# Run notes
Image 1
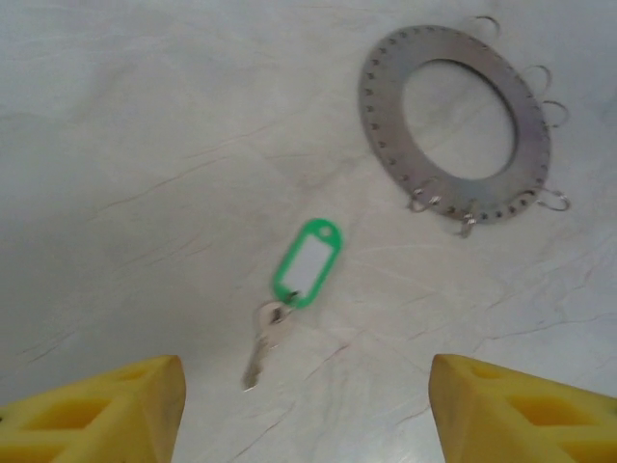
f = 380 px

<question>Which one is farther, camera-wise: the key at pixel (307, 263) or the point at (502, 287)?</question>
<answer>That's the point at (502, 287).</answer>
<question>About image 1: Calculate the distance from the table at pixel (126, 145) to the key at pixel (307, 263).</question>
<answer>Close to 4.0 inches.</answer>
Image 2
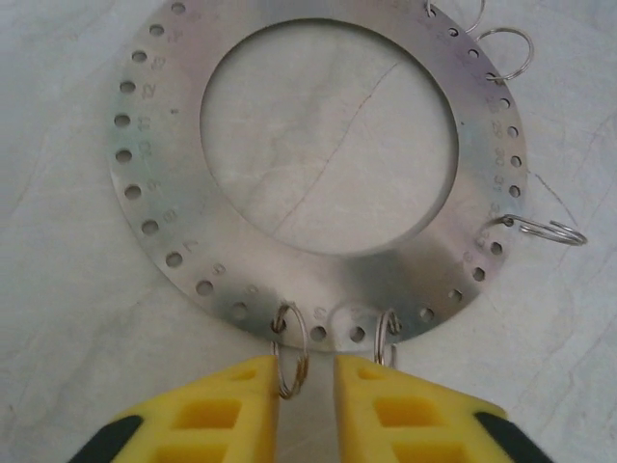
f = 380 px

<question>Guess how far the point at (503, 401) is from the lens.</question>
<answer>Estimated at 4.5 inches.</answer>
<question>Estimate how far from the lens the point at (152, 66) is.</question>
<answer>Maybe 4.8 inches.</answer>
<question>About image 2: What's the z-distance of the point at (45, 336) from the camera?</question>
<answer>I'd say 3.8 inches.</answer>
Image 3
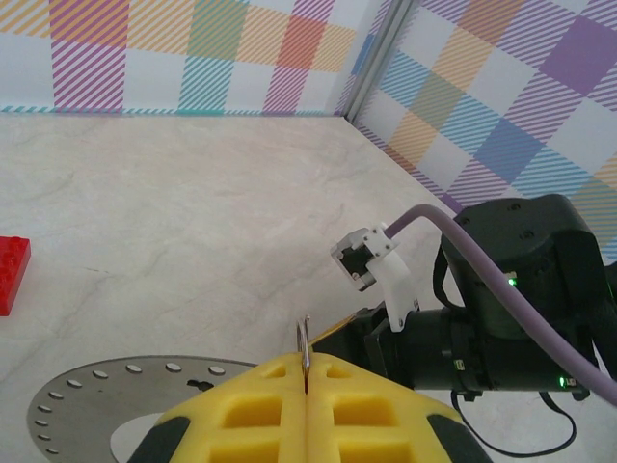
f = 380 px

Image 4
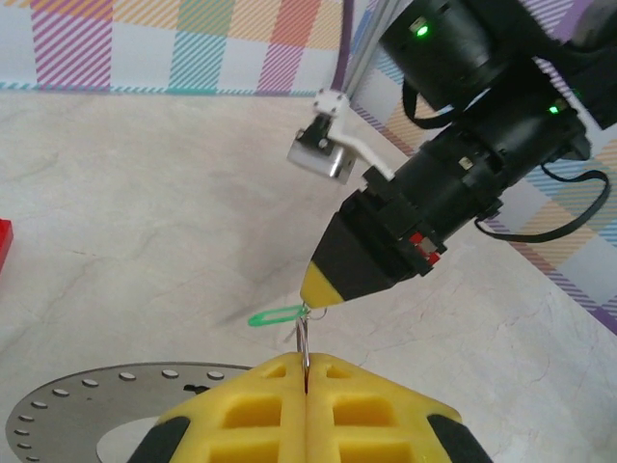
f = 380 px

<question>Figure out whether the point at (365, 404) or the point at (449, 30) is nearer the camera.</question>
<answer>It's the point at (365, 404).</answer>
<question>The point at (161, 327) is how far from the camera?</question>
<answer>Close to 11.8 inches.</answer>
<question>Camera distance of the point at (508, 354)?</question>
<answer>The camera is 17.0 inches from the point at (508, 354).</answer>
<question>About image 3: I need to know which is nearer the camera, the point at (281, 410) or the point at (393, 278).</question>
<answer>The nearer one is the point at (281, 410).</answer>
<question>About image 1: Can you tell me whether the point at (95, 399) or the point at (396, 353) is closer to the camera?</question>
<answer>That would be the point at (95, 399).</answer>
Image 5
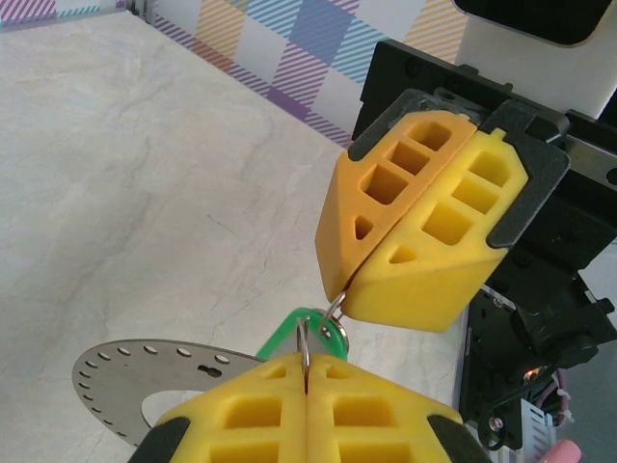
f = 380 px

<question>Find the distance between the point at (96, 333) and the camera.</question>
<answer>Looks like 12.0 inches.</answer>
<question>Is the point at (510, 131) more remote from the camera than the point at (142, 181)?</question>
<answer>No.</answer>
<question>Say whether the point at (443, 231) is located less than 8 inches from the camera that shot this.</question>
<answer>Yes.</answer>
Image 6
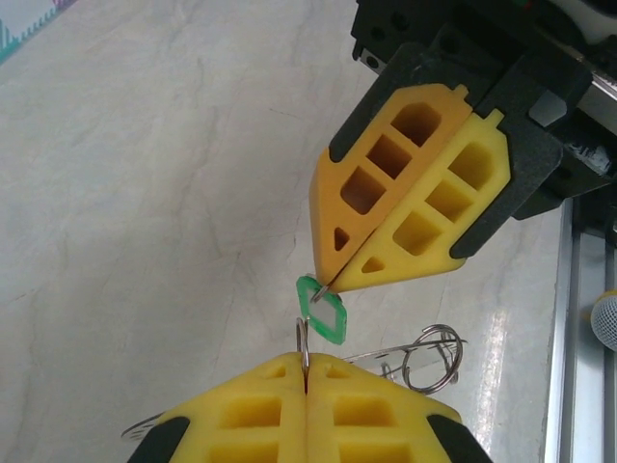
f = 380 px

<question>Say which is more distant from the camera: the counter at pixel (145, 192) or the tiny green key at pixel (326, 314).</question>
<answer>The counter is further away.</answer>
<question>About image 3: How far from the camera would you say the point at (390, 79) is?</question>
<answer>Approximately 32.6 inches.</answer>
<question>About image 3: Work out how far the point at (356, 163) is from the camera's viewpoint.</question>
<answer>It's about 27.3 inches away.</answer>
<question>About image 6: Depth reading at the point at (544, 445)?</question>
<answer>10.9 inches.</answer>
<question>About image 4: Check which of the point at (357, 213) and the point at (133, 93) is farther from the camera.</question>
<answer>It's the point at (133, 93).</answer>
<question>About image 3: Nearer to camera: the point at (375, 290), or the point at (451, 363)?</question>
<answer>Should be the point at (451, 363).</answer>
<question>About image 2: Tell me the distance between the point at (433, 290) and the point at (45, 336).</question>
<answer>Roughly 4.3 inches in a straight line.</answer>
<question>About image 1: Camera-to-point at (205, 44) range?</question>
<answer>I'd say 8.0 inches.</answer>
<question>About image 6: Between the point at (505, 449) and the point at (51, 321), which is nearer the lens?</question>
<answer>It looks like the point at (505, 449) is nearer.</answer>
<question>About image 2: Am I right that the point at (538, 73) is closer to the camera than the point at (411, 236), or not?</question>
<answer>No.</answer>
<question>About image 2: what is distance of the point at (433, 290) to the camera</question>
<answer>4.7 inches from the camera.</answer>
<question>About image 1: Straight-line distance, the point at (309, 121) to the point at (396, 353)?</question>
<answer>Best guess: 5.2 inches.</answer>
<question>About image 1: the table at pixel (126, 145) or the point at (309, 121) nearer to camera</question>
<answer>The table at pixel (126, 145).</answer>
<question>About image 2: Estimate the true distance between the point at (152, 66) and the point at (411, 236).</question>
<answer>3.9 inches or so.</answer>
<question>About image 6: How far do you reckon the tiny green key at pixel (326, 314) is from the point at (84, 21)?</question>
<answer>~24.8 inches</answer>
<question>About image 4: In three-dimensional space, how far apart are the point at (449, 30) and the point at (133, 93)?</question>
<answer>That's roughly 18.8 inches.</answer>
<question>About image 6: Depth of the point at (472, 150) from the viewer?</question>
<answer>Its depth is about 4.0 inches.</answer>
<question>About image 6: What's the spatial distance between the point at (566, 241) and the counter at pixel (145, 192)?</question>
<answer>Estimated: 16.6 inches.</answer>
